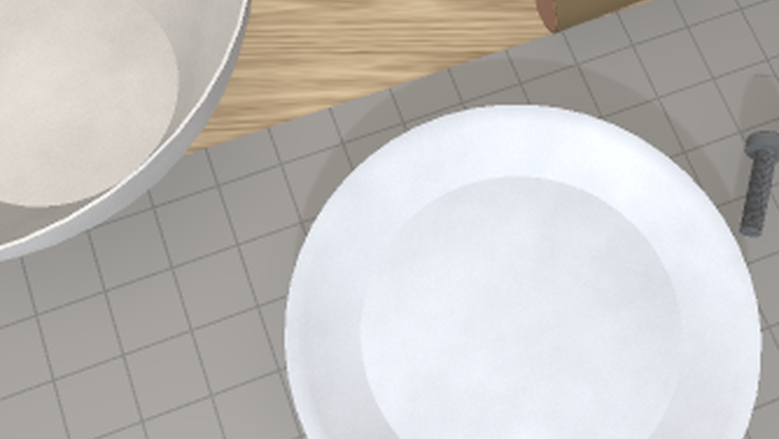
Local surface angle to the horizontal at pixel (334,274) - 23 deg
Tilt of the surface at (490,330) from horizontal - 0 deg
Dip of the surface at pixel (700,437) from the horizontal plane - 24 deg
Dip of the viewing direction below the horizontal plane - 72 deg
